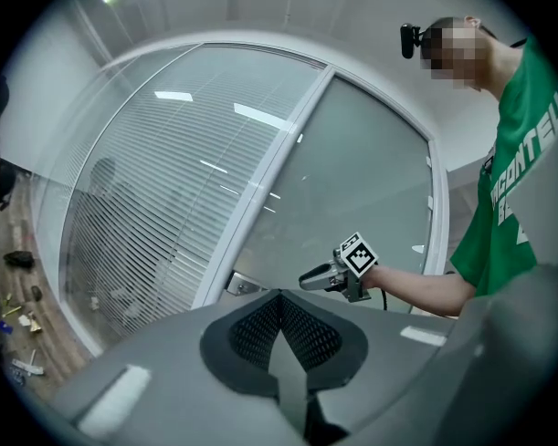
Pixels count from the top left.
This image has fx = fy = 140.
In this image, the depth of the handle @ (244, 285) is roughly 42.0 centimeters.
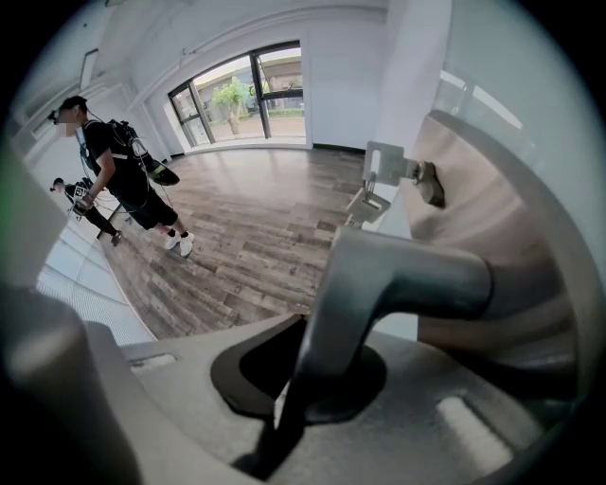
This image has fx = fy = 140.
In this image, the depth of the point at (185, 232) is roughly 131.9 centimeters.
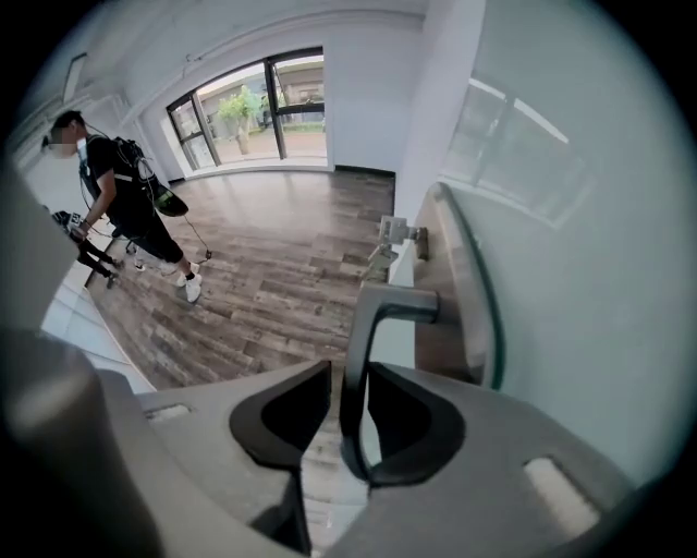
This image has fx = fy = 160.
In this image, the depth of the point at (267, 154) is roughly 238.0 centimeters.
